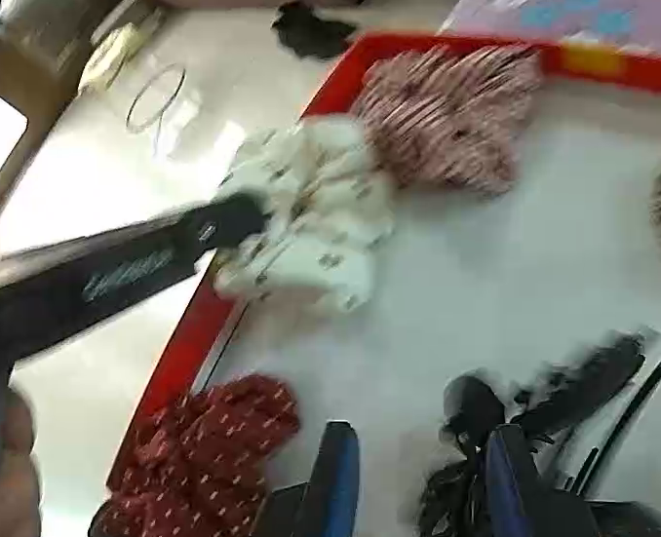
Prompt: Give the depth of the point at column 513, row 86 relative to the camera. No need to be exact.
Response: I'd estimate 0.2 metres.

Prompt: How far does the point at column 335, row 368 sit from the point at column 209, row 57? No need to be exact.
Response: Somewhere around 2.3 metres.

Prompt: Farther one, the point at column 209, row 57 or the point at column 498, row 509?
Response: the point at column 209, row 57

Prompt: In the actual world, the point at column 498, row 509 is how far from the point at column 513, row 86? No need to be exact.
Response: It comes to 0.2 metres.

